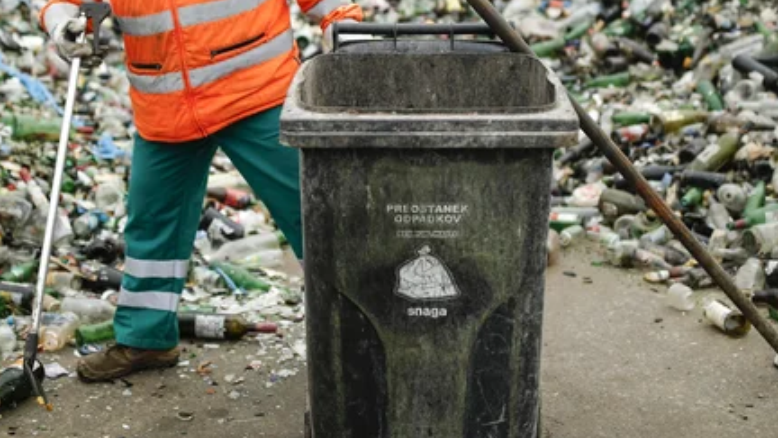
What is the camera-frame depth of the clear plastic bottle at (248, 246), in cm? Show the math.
Edge pixels: (206, 260), (283, 241)
Physical span across the line of sight ≈ 37.9 cm
Apparent span = √((283 - 206)² + (260 - 241)²) = 79 px
Focal length ≈ 1080 px
Depth = focal length × physical span / apparent span = 1080 × 37.9 / 79 = 518.1 cm
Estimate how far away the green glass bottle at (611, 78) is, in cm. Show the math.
Edge pixels: (585, 86), (632, 76)
Physical span across the line of sight ≈ 30.3 cm
Apparent span = √((632 - 585)² + (86 - 76)²) = 48 px
Depth = focal length × physical span / apparent span = 1080 × 30.3 / 48 = 681.8 cm
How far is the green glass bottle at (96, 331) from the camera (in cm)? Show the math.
Edge pixels: (74, 337), (114, 330)
Physical span across the line of sight ≈ 16.4 cm
Apparent span = √((114 - 74)² + (337 - 330)²) = 41 px
Depth = focal length × physical span / apparent span = 1080 × 16.4 / 41 = 432.0 cm
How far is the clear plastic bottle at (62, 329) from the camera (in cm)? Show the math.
Edge pixels: (40, 326), (79, 326)
Physical span across the line of sight ≈ 15.1 cm
Apparent span = 79 - 40 = 39 px
Depth = focal length × physical span / apparent span = 1080 × 15.1 / 39 = 418.2 cm
